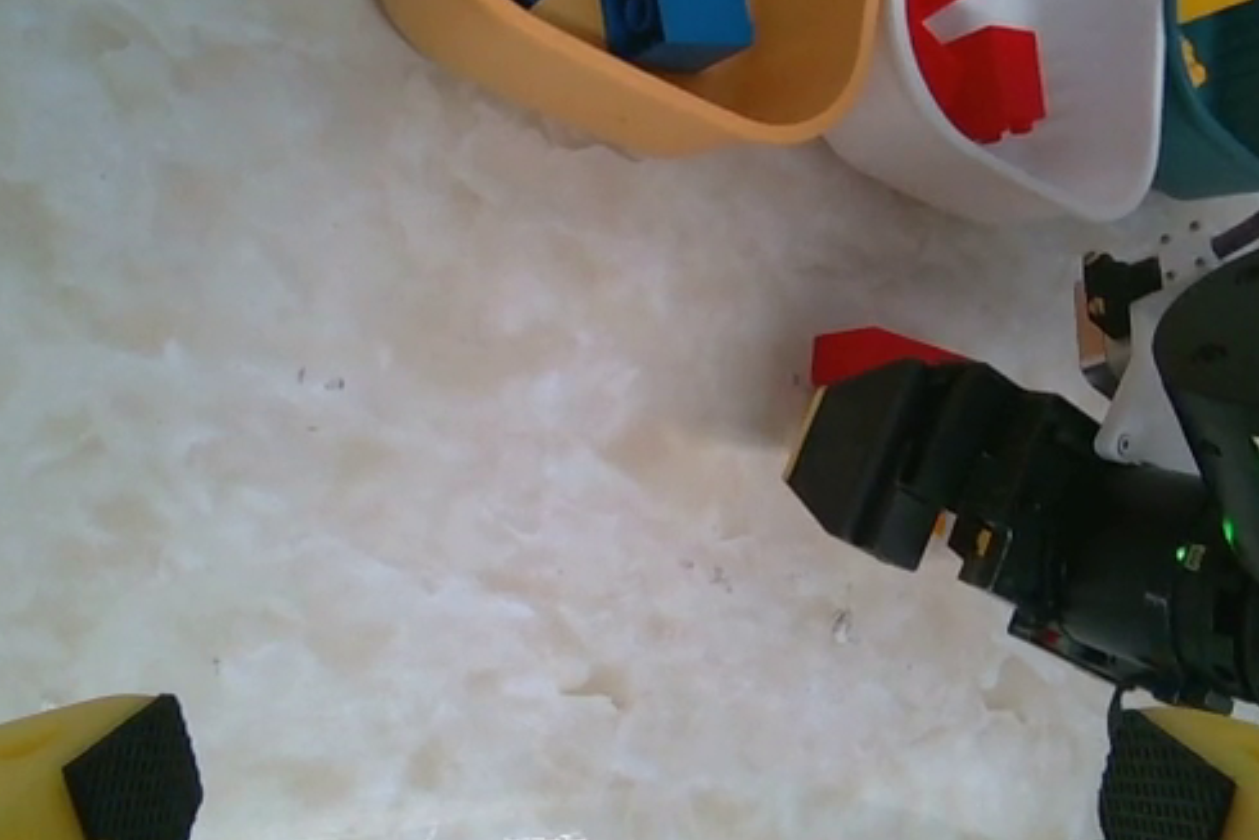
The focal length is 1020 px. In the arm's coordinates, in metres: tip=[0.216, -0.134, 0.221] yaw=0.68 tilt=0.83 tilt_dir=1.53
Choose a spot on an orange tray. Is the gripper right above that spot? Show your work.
Orange tray: pixel (607, 106)
Going straight down, the gripper lands at: (182, 596)
Offset right in the image ≈ 0.101 m
Offset up in the image ≈ 0.144 m
Image right, in the arm's axes = (cos(yaw), sin(yaw)) = (cos(0.68), sin(0.68)) = (0.778, 0.629)
Image up, in the arm's axes = (-sin(yaw), cos(yaw)) = (-0.629, 0.778)
Move = offset right × image right + offset up × image up = 0.101 × (0.778, 0.629) + 0.144 × (-0.629, 0.778) = (-0.012, 0.176) m
Goal = tip + move = (0.216, -0.134) + (-0.012, 0.176) = (0.204, 0.042) m
Length of the move = √((-0.012)² + 0.176²) = 0.176 m
Lined up (within 0.02 m)? 0.176 ≥ 0.02, so no
